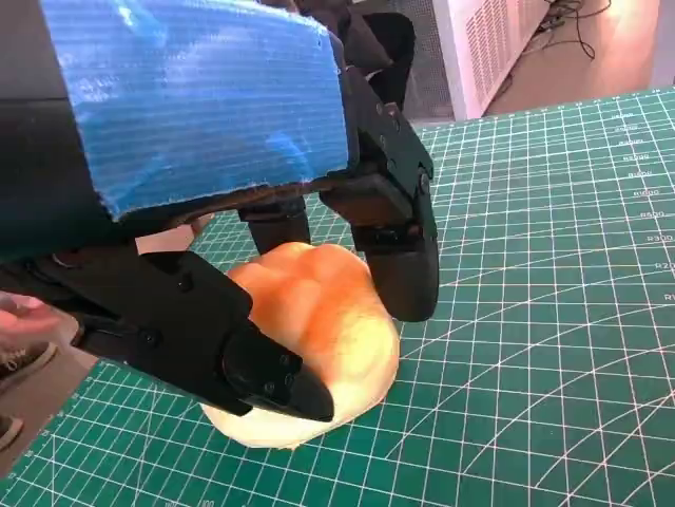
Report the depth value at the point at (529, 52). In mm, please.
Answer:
2049 millimetres
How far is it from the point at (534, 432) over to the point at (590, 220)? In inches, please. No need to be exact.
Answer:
4 inches
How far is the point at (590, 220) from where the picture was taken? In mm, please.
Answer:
180 millimetres
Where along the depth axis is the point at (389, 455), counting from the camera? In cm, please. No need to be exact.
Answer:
13 centimetres
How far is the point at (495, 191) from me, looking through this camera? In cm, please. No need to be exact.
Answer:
22 centimetres
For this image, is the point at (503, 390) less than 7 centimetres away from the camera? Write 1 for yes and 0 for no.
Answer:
0
